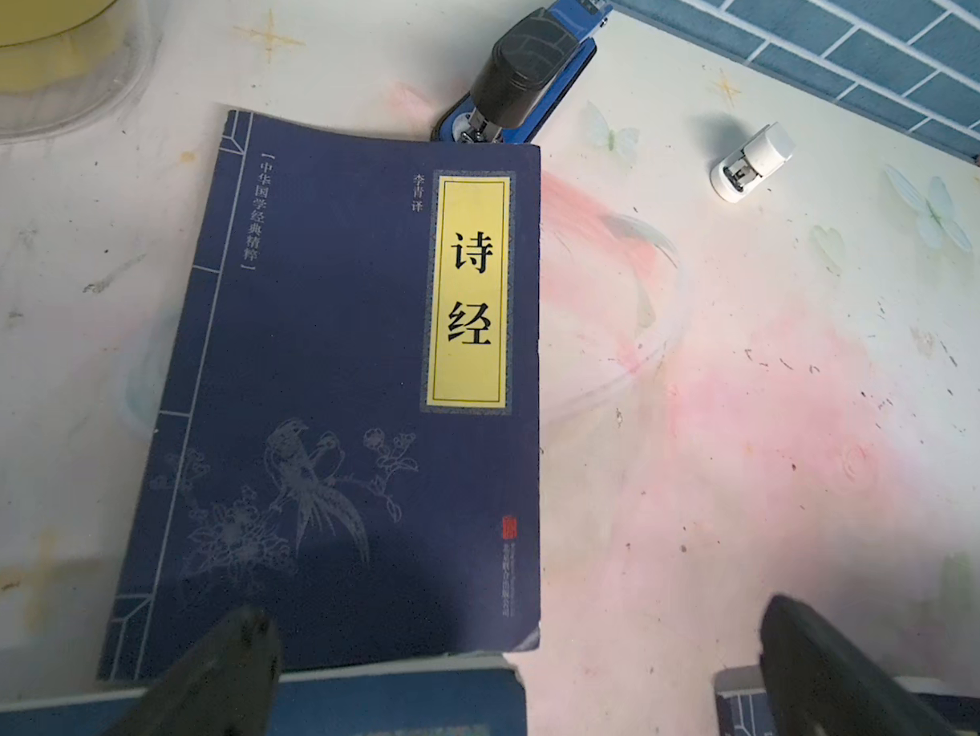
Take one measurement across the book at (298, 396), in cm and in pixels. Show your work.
True span ~ 12.6 cm
Edge pixels: (162, 396), (537, 397)
Apparent span = sqrt((537 - 162)**2 + (397 - 396)**2) = 375 px
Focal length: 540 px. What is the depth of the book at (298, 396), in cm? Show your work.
Depth = focal length * true span / apparent span = 540 * 12.6 / 375 = 18.1 cm
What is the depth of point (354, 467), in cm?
18.7
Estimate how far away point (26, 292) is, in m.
0.174
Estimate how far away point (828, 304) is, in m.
0.364
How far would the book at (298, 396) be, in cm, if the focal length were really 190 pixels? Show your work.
Depth = focal length * true span / apparent span = 190 * 12.6 / 375 = 6.4 cm
